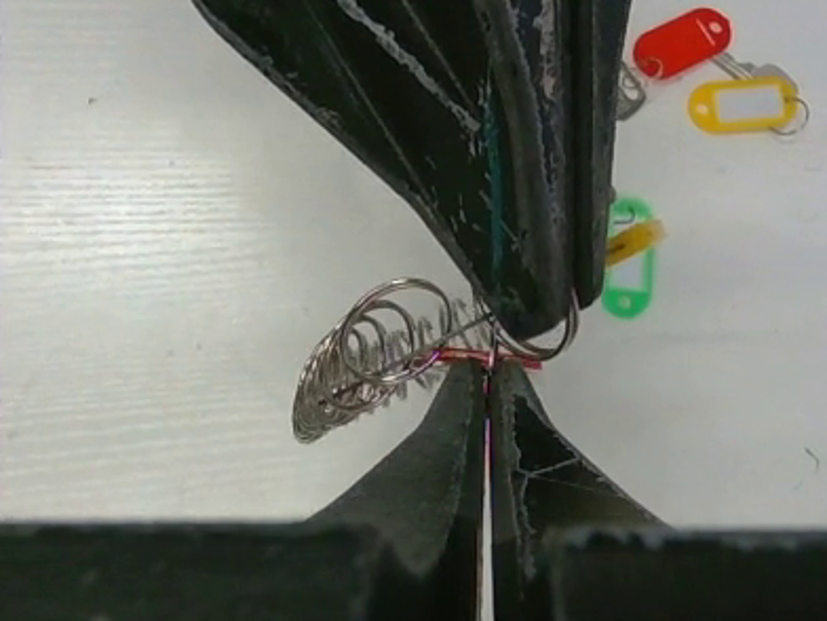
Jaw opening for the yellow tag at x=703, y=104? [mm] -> 22
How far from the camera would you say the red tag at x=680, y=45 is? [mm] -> 349
